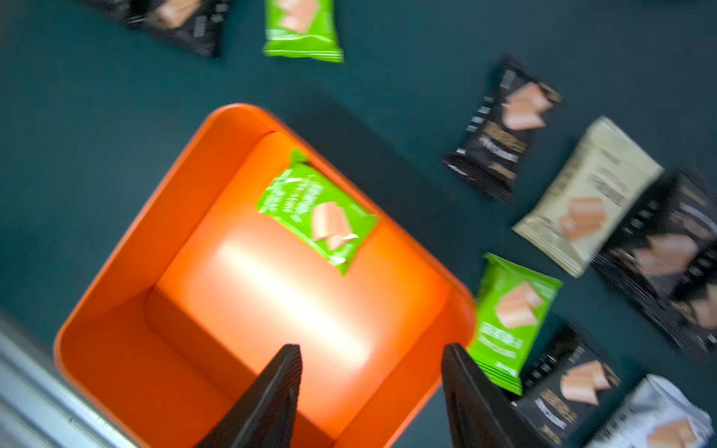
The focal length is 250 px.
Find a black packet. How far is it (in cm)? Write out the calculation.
Location: (506, 123)
Edges: (477, 111), (532, 144)
Span in the image = sqrt((532 - 477)^2 + (144 - 111)^2) = 64 px
Physical span: about 4.5 cm
Depth = focal length * physical span / span in the image = 250 * 4.5 / 64 = 17.6 cm
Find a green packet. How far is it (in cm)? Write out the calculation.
Location: (312, 207)
Edges: (275, 178), (361, 243)
Span in the image = sqrt((361 - 275)^2 + (243 - 178)^2) = 108 px
Physical span: about 7.6 cm
Depth = focal length * physical span / span in the image = 250 * 7.6 / 108 = 17.6 cm
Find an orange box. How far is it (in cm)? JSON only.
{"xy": [210, 288], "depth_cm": 20.3}
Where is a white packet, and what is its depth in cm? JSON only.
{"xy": [608, 171], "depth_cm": 18.0}
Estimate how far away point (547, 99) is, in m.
0.180
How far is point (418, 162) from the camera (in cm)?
19.8
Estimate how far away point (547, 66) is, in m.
0.193
